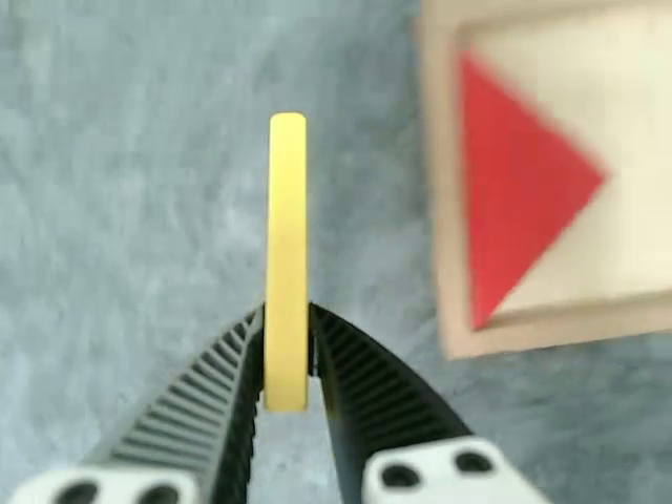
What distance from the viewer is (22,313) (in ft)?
0.65

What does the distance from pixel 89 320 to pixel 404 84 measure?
156 millimetres

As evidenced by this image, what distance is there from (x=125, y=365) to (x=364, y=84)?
149mm

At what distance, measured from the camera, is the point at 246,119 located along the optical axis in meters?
0.17

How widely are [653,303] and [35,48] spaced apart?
24.2 centimetres

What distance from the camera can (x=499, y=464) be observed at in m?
0.07

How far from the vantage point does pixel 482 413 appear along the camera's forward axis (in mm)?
193

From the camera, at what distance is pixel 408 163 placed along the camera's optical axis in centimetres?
17.4

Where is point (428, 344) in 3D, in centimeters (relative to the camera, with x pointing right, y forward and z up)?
(3.7, 18.9, -3.6)

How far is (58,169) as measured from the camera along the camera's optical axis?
0.601 feet

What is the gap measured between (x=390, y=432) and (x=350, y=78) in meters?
0.13

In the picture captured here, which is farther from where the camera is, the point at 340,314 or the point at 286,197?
the point at 340,314

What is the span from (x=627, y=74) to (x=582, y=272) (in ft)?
0.23

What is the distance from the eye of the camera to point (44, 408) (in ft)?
0.68

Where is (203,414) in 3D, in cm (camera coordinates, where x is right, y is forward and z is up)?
(-2.4, 8.8, -3.0)

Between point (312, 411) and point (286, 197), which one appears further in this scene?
point (312, 411)

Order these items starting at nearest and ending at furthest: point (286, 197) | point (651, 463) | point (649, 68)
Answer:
point (286, 197) → point (649, 68) → point (651, 463)

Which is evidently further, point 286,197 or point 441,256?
point 441,256

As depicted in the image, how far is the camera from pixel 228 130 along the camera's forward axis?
17.5cm

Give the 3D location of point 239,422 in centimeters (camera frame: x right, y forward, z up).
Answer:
(-1.8, 9.1, -3.2)

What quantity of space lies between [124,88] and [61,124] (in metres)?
0.03

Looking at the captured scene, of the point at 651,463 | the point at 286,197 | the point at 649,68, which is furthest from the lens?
the point at 651,463

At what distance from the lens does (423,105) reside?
0.17 metres
